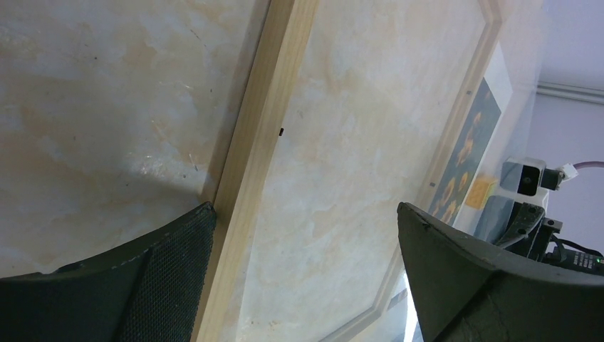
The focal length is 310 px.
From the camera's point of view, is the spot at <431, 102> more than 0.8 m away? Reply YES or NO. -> NO
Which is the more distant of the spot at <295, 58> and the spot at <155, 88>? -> spot at <295, 58>
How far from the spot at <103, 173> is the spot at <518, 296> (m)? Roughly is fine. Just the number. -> 0.13
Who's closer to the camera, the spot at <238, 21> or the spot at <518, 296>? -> spot at <518, 296>
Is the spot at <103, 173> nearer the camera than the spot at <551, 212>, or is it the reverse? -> spot at <103, 173>
